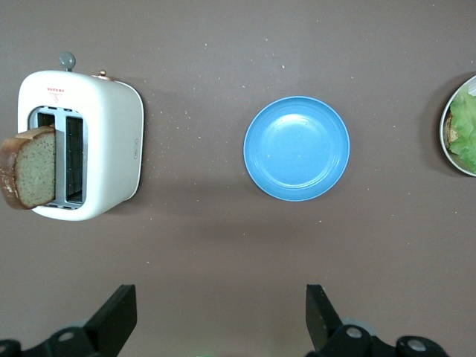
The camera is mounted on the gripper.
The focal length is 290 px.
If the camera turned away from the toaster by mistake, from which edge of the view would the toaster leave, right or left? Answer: left
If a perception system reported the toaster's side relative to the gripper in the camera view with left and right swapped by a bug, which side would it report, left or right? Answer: right
